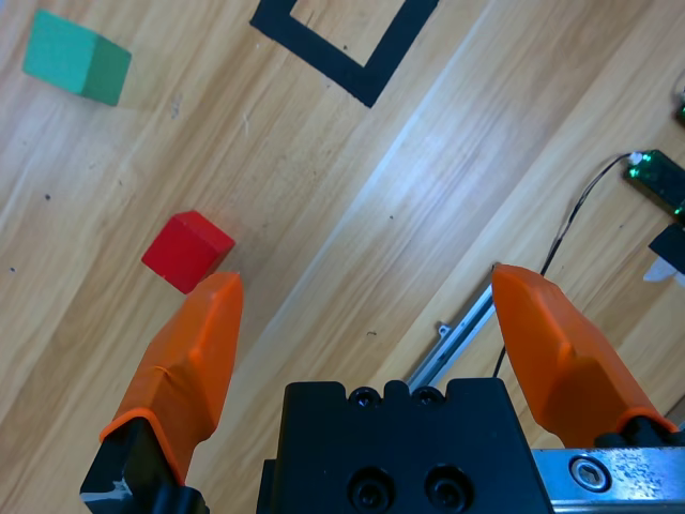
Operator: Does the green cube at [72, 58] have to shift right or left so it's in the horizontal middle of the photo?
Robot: right
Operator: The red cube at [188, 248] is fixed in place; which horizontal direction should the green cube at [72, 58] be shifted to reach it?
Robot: right
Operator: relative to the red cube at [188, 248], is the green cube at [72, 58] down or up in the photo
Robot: up
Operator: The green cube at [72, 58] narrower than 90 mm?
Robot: yes
